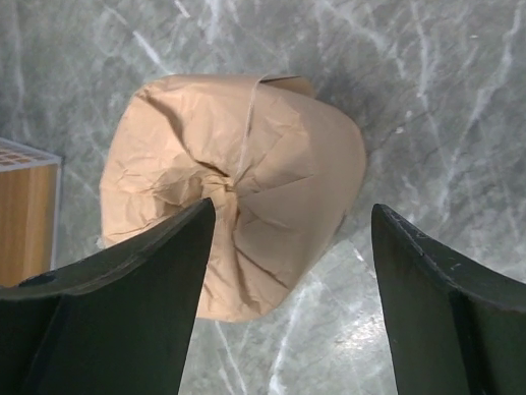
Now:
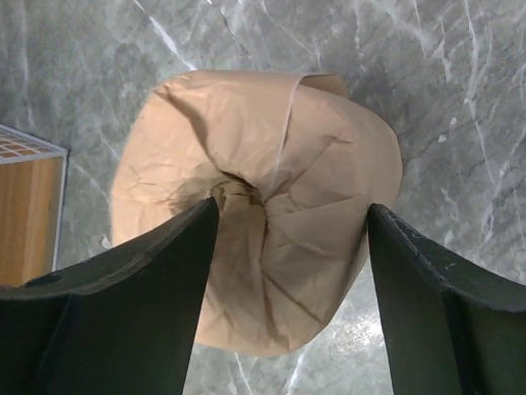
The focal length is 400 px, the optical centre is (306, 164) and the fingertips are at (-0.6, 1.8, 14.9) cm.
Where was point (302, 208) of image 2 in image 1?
[265, 188]
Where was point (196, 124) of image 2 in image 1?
[173, 121]
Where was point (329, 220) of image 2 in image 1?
[288, 197]
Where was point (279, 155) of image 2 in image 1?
[244, 144]
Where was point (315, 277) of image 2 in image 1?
[280, 248]
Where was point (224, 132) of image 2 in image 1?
[197, 127]
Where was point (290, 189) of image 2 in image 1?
[254, 173]
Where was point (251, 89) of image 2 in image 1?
[218, 88]
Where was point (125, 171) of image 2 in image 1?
[113, 165]
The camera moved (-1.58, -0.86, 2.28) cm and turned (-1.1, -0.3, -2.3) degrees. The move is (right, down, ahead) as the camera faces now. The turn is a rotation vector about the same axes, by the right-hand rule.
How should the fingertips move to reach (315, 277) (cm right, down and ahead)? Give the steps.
In image 1: (280, 248)
Lens distortion: small
Corrected for the turn = (280, 248) rotated by (1.1, 0.3, 2.3) degrees = (279, 239)
Shift in y = 239 - 277 = -38 px
Pixels from centre = 239 - 164 = 75 px
Depth = (focal length * move down - pixels from centre * move ahead) / shift = (400 * (-0.86) - 75 * 2.28) / (-38) = (-344 - 171) / (-38) = -515 / (-38) = 13.6 cm
Right of the camera = (x - centre x) * depth / focal length = (315 - 306) * 13.6 / 400 = 0.3 cm
Down from the camera = (y - centre y) * depth / focal length = (277 - 164) * 13.6 / 400 = 3.8 cm
Offset = (right, down, depth) - fingertips = (0.3, 3.8, 13.6) - (-0.6, 1.8, 14.9) = (0.9, 2.0, -1.3) cm
Between the fingers? yes
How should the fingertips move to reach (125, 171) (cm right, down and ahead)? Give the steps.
In image 1: (113, 165)
Lens distortion: small
Corrected for the turn = (113, 165) rotated by (1.1, 0.3, 2.3) degrees = (116, 150)
Shift in y = 150 - 171 = -21 px
Pixels from centre = 150 - 164 = -14 px
Depth = (focal length * move down - pixels from centre * move ahead) / shift = (400 * (-0.86) - (-14) * 2.28) / (-21) = (-344 - (-31.92)) / (-21) = -312.08 / (-21) = 14.9 cm
Right of the camera = (x - centre x) * depth / focal length = (125 - 306) * 14.9 / 400 = -6.7 cm
Down from the camera = (y - centre y) * depth / focal length = (171 - 164) * 14.9 / 400 = 0.3 cm
Offset = (right, down, depth) - fingertips = (-6.7, 0.3, 14.9) - (-0.6, 1.8, 14.9) = (-6.1, -1.5, 0.0) cm
Between the fingers? no
